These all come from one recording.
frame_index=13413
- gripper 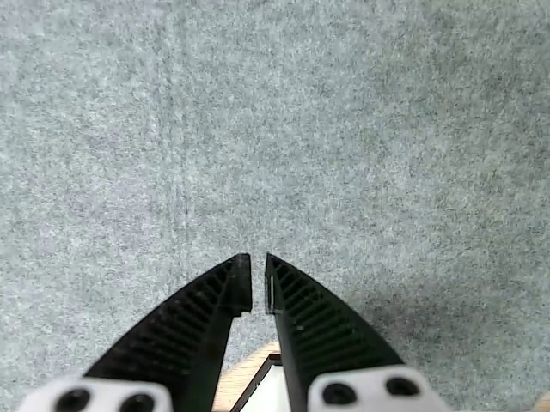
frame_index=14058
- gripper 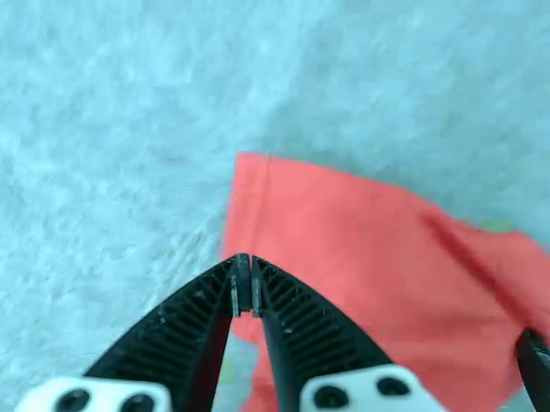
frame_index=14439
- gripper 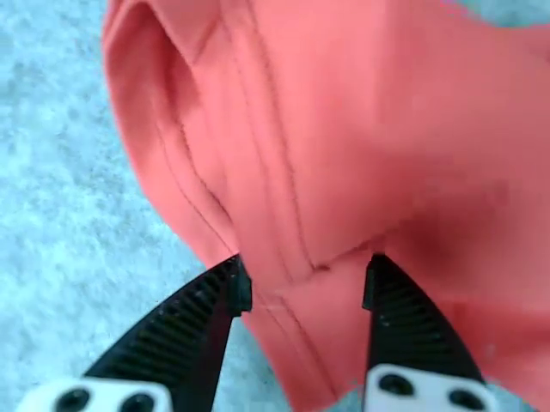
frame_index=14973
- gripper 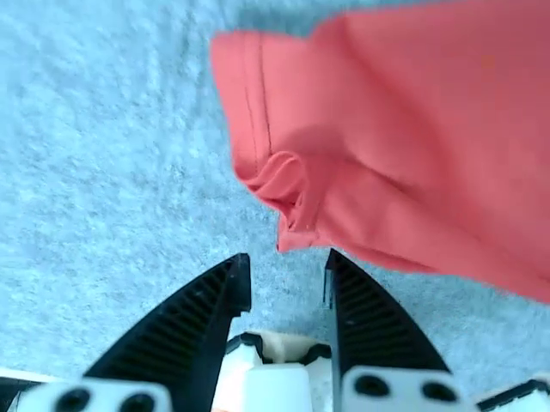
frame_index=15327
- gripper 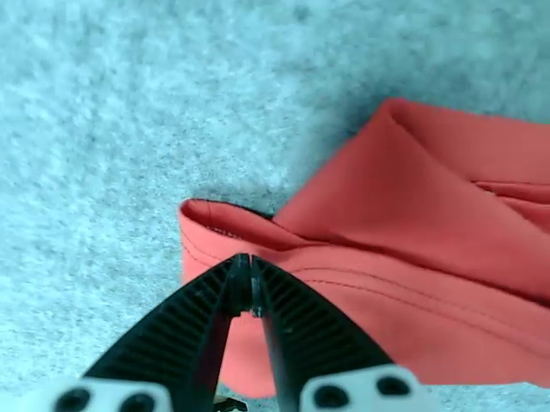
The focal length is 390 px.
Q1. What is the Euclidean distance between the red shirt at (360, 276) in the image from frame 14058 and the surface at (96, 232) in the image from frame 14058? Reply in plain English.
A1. The straight-line distance between the red shirt at (360, 276) in the image from frame 14058 and the surface at (96, 232) in the image from frame 14058 is 169 millimetres.

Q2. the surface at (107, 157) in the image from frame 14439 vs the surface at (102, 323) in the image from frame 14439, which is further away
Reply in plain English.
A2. In terms of distance to the camera, between the surface at (107, 157) in the image from frame 14439 and the surface at (102, 323) in the image from frame 14439 the larger belongs to the surface at (102, 323) in the image from frame 14439.

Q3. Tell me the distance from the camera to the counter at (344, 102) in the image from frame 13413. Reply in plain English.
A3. The estimated depth of the counter at (344, 102) in the image from frame 13413 from the camera is 232 millimetres.

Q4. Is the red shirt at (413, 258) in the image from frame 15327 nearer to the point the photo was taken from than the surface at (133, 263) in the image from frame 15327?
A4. yes

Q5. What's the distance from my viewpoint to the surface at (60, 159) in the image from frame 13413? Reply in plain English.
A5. The surface at (60, 159) in the image from frame 13413 appears at a camera distance of 250 millimetres.

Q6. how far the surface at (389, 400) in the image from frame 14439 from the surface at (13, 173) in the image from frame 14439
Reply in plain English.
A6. The direct distance between the surface at (389, 400) in the image from frame 14439 and the surface at (13, 173) in the image from frame 14439 works out to 127 millimetres.

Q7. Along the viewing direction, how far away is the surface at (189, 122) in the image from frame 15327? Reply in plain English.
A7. By my estimate, the surface at (189, 122) in the image from frame 15327 is 129 millimetres from the camera.

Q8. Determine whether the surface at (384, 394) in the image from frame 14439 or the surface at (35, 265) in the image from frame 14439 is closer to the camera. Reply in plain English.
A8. In the depth comparison of the surface at (384, 394) in the image from frame 14439 and the surface at (35, 265) in the image from frame 14439, the closer one is the surface at (384, 394) in the image from frame 14439.

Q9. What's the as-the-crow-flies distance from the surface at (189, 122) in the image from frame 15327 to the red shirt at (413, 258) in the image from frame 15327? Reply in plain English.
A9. The distance from the surface at (189, 122) in the image from frame 15327 to the red shirt at (413, 258) in the image from frame 15327 is 99 millimetres.

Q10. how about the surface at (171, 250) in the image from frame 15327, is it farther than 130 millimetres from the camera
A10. yes

